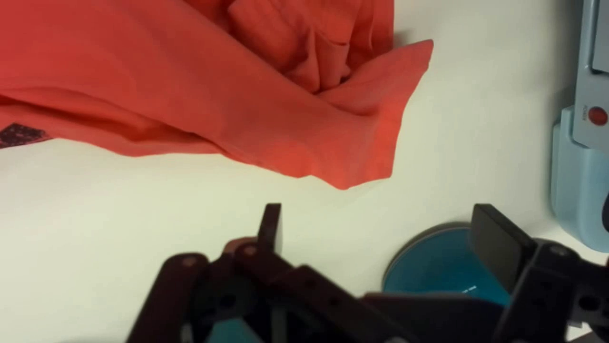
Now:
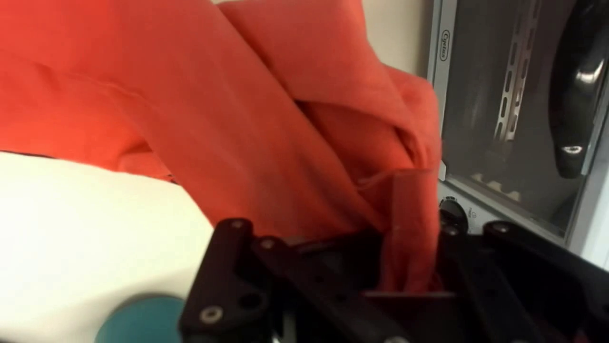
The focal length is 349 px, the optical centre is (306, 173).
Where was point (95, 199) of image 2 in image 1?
[137, 189]
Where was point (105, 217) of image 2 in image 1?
[155, 208]
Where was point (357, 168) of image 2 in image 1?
moved
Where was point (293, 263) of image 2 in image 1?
on the gripper
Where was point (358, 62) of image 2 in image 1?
out of view
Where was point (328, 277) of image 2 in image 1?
on the gripper
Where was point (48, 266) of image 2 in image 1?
[112, 270]
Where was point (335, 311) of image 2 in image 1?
on the gripper
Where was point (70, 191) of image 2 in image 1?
[105, 185]
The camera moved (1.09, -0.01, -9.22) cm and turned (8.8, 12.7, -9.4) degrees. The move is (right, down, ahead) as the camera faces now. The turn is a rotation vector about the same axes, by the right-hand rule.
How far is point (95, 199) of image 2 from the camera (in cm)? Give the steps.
In image 1: (137, 189)
Lens distortion: small
Without the rotation = (137, 189) rotated by (-8.8, -12.7, 9.4) degrees = (20, 210)
Parallax in x = 20 - 95 = -75 px
Pixels from centre = 20 - 306 = -286 px
Depth = (focal length * move right - pixels from centre * move ahead) / parallax = (349 * 1.09 - (-286) * (-9.22)) / (-75) = (380.41 - 2636.92) / (-75) = -2256.51 / (-75) = 30.1 cm
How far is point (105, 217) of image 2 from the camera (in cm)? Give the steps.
In image 1: (155, 208)
Lens distortion: small
Without the rotation = (155, 208) rotated by (-8.8, -12.7, 9.4) degrees = (37, 236)
Parallax in x = 37 - 105 = -68 px
Pixels from centre = 37 - 306 = -269 px
Depth = (focal length * move right - pixels from centre * move ahead) / parallax = (349 * 1.09 - (-269) * (-9.22)) / (-68) = (380.41 - 2480.18) / (-68) = -2099.77 / (-68) = 30.9 cm
